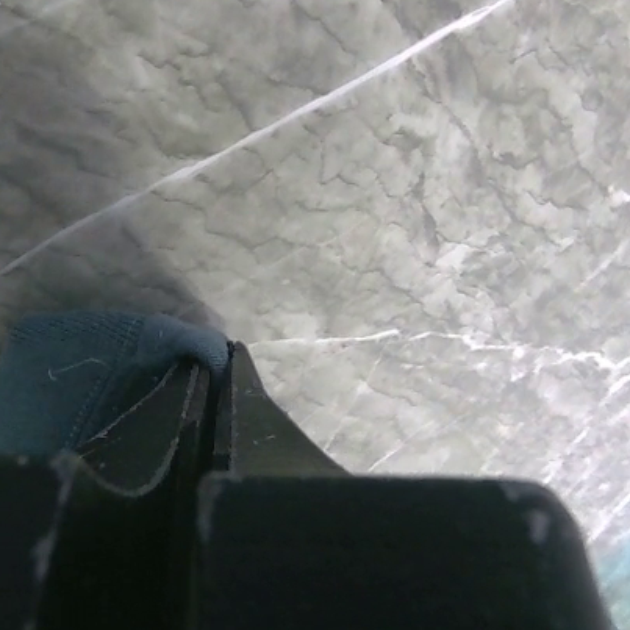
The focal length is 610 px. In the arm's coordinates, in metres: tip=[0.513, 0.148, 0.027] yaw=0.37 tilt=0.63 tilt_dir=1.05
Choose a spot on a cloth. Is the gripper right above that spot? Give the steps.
Cloth: at (72, 371)
Spot straight below the gripper: (205, 334)
Gap right in the image ≈ -0.036 m
Gap up in the image ≈ 0.007 m (measured parallel to the ground, though from here the point appears below the landing spot)
Image right, in the arm's axes = (cos(yaw), sin(yaw)) = (cos(0.37), sin(0.37)) = (0.932, 0.362)
Image up, in the arm's axes = (-sin(yaw), cos(yaw)) = (-0.362, 0.932)
Move = gap right × image right + gap up × image up = -0.036 × (0.932, 0.362) + 0.007 × (-0.362, 0.932) = (-0.036, -0.007) m
New position = tip + move = (0.513, 0.148) + (-0.036, -0.007) = (0.477, 0.141) m
Length of the move = √((-0.036)² + (-0.007)²) = 0.037 m
Lined up (within 0.02 m)? 0.037 ≥ 0.02, so no
